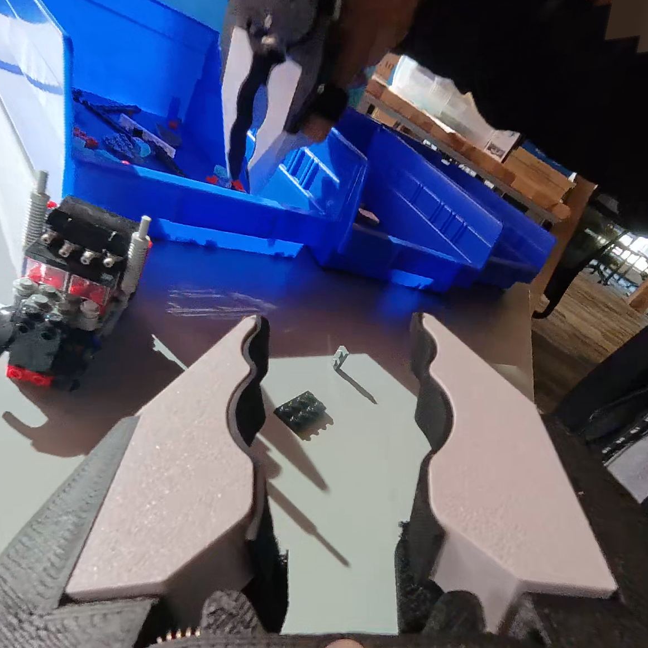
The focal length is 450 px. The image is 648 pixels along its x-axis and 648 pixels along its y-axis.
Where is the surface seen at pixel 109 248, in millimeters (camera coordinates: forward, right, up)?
(205, -93, 31)

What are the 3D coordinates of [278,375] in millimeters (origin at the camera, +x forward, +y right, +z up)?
(274, -28, -33)

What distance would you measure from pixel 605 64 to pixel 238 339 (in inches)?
15.46

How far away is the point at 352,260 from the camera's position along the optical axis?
0.423m

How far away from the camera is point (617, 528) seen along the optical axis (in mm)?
65

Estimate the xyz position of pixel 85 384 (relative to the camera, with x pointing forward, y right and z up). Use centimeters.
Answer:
(20.3, -10.5, -2.8)

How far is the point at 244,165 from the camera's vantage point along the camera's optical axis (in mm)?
467

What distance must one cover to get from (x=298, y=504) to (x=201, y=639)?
159mm

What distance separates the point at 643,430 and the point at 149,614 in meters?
0.285

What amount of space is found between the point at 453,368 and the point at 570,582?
0.053 meters

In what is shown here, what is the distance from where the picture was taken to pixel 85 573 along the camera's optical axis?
62 mm

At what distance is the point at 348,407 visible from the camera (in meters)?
0.281

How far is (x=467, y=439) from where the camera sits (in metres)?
0.084

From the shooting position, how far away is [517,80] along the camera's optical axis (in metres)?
0.374

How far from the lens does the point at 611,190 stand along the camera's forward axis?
41.6cm

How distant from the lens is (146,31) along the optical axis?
1.599 feet
